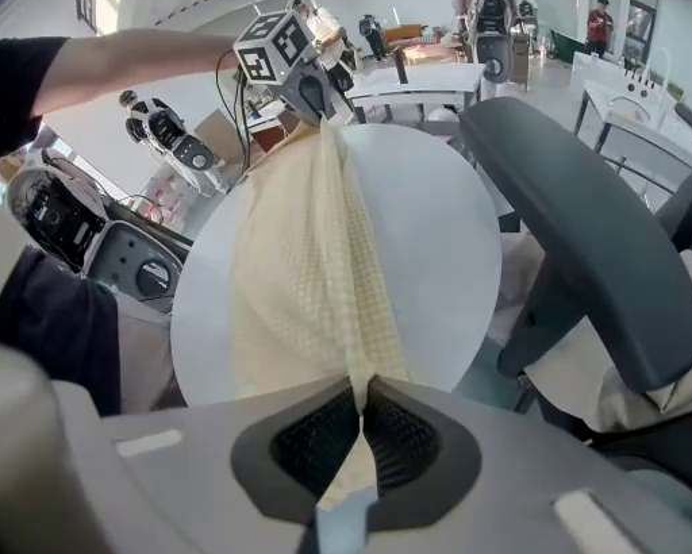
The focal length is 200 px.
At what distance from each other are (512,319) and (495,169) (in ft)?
0.859

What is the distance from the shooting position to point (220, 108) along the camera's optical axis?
8.945 ft

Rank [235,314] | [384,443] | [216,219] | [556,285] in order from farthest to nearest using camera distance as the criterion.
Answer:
[216,219] → [235,314] → [556,285] → [384,443]

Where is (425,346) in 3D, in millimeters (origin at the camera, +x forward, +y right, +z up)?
(136, 56, -50)

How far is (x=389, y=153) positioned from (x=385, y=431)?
0.291m

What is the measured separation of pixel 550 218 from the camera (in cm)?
7.5

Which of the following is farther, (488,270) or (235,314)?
(235,314)

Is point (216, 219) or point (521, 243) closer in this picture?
point (521, 243)

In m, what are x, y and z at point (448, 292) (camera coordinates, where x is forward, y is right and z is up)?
(0.147, 0.079, -0.012)

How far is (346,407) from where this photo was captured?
0.091 meters

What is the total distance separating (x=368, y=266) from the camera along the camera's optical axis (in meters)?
0.165

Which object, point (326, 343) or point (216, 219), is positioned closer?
point (326, 343)

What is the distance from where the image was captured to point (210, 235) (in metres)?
0.352

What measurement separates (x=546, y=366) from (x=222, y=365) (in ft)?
1.411

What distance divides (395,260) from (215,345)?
0.237m

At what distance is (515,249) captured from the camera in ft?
0.827

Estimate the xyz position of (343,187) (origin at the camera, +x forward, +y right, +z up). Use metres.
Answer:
(0.226, -0.003, 0.104)

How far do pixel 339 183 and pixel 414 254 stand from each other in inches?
4.89

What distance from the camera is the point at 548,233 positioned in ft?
0.255

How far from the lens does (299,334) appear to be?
6.48 inches

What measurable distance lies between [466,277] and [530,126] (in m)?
0.130

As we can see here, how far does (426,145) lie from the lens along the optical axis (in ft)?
0.748

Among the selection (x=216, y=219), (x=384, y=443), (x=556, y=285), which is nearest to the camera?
(x=384, y=443)
